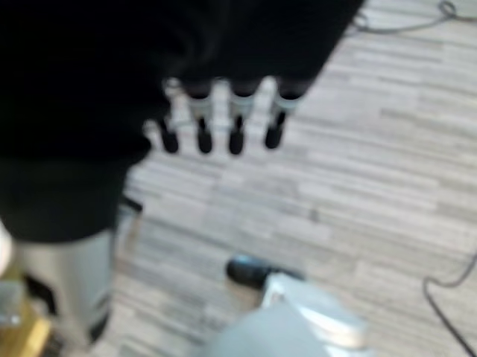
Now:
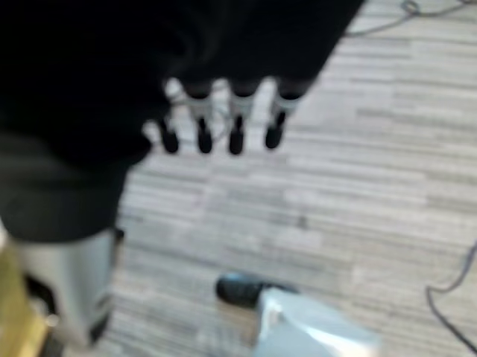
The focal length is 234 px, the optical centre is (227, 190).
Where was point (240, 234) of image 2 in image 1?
[253, 220]
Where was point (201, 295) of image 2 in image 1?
[212, 273]
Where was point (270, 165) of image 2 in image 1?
[288, 157]
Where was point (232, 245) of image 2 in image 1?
[244, 230]
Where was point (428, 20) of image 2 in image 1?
[462, 25]
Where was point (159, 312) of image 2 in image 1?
[171, 283]
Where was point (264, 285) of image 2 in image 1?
[272, 270]
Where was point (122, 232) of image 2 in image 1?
[141, 207]
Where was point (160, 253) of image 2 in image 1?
[175, 231]
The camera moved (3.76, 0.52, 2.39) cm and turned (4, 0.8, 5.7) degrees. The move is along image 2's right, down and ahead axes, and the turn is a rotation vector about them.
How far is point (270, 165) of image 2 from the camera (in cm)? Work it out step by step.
Same point in image 1: (288, 157)
Lens distortion: small
Corrected for the turn = (288, 157) rotated by (-4, -0.8, -5.7) degrees = (281, 168)
Shift in x = 281 - 270 = 11 px
Pixels from centre = 281 - 227 = 54 px
Depth = (focal length * move right - pixels from centre * move ahead) / shift = (234 * 3.76 - 54 * 2.39) / 11 = (879.84 - 129.06) / 11 = 750.78 / 11 = 68.3 cm
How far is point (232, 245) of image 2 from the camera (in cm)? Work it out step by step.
Same point in image 1: (244, 230)
Lens distortion: small
Corrected for the turn = (244, 230) rotated by (-4, -0.8, -5.7) degrees = (246, 245)
Shift in x = 246 - 232 = 14 px
Pixels from centre = 246 - 227 = 19 px
Depth = (focal length * move right - pixels from centre * move ahead) / shift = (234 * 3.76 - 19 * 2.39) / 14 = (879.84 - 45.41) / 14 = 834.43 / 14 = 59.6 cm
